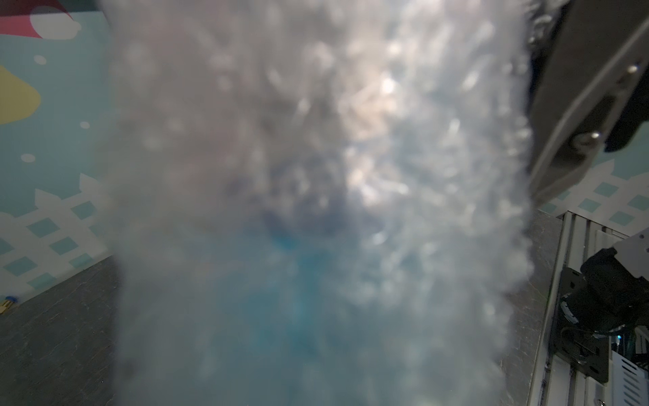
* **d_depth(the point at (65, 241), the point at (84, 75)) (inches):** 2.8
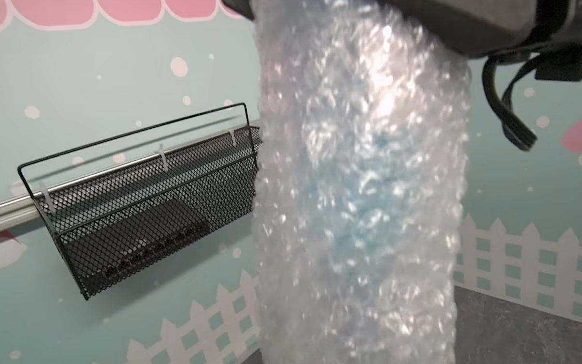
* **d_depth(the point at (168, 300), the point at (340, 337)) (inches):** 19.9
